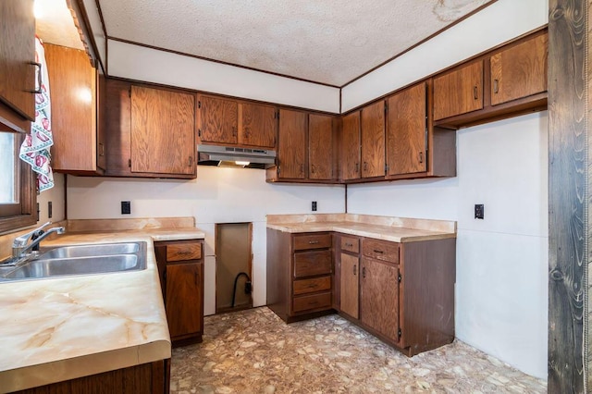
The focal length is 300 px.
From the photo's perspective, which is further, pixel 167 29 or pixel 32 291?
pixel 167 29

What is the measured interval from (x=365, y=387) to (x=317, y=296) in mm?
1087

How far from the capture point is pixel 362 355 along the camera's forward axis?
7.48 feet

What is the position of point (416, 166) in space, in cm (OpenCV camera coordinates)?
(101, -26, 248)

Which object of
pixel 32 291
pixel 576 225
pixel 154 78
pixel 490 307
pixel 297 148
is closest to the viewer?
pixel 32 291

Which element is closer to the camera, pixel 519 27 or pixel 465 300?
pixel 519 27

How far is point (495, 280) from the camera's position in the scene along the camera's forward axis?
222 centimetres

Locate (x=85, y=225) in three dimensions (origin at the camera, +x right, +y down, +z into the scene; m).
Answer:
(-1.80, 0.24, 2.55)

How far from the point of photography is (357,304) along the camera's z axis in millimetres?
2691

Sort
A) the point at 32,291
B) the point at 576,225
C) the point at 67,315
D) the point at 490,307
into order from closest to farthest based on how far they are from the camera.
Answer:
the point at 67,315
the point at 32,291
the point at 576,225
the point at 490,307

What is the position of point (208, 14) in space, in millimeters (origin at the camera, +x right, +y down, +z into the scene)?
(-651, -1362, 2221)

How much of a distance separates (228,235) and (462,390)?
2337mm

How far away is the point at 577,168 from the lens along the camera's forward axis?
4.96 ft

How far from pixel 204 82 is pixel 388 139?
185 cm

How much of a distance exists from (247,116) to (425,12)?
5.68ft

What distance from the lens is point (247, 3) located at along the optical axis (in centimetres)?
209

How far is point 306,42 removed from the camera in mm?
2605

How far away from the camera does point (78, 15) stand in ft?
4.99

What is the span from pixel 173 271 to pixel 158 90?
1575 millimetres

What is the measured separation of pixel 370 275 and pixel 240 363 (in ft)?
4.05

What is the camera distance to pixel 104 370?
60 cm

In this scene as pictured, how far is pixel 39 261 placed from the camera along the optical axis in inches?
58.9

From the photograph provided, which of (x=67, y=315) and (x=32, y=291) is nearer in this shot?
(x=67, y=315)
